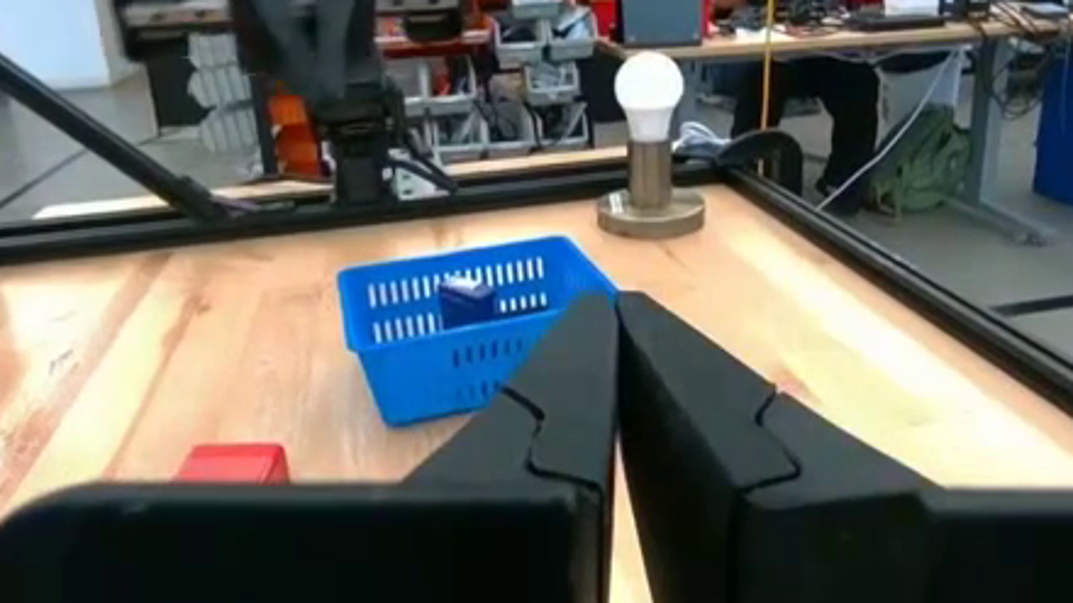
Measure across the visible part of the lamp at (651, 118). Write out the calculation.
True size ≈ 16.1 cm
Edges: (651, 52), (651, 238)
Size in pixels = 238 - 52 = 186 px
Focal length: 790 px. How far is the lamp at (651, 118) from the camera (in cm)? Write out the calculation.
Distance = focal length * true size / size in pixels = 790 * 16.1 / 186 = 68.4 cm
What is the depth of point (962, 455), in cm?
38.6
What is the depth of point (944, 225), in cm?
288.3
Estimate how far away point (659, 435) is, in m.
0.076
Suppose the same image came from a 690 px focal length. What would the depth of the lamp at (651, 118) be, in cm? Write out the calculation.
Distance = focal length * true size / size in pixels = 690 * 16.1 / 186 = 59.7 cm
